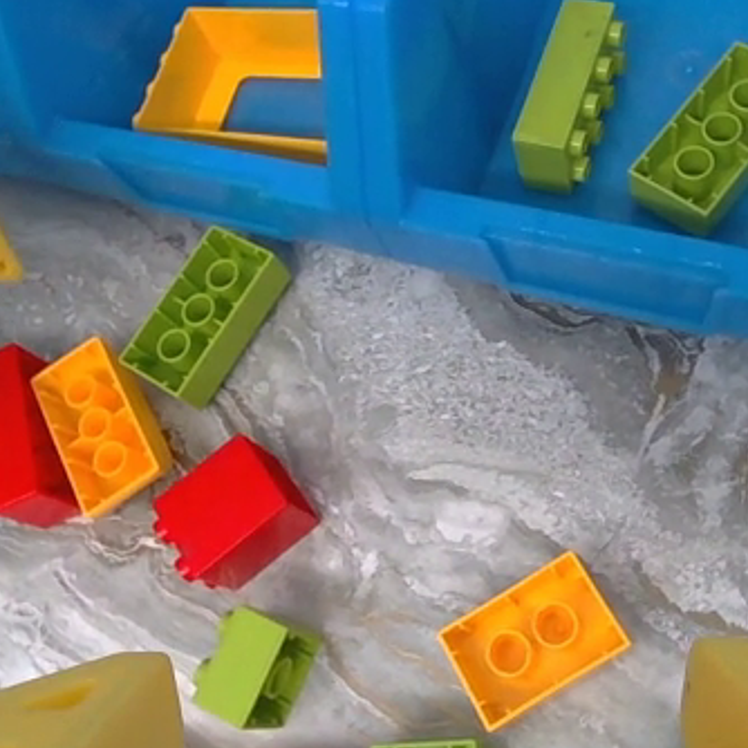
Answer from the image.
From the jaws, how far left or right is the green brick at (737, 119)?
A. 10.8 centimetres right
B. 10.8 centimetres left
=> A
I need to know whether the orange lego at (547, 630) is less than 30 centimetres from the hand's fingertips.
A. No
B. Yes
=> B
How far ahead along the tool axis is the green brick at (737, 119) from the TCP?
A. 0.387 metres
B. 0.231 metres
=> B
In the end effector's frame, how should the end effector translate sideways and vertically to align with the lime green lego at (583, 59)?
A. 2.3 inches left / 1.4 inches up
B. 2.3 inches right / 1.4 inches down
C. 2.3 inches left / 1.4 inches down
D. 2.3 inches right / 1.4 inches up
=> D
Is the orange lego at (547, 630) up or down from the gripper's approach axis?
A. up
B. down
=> B
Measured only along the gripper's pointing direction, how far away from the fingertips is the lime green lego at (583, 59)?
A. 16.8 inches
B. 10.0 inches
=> B
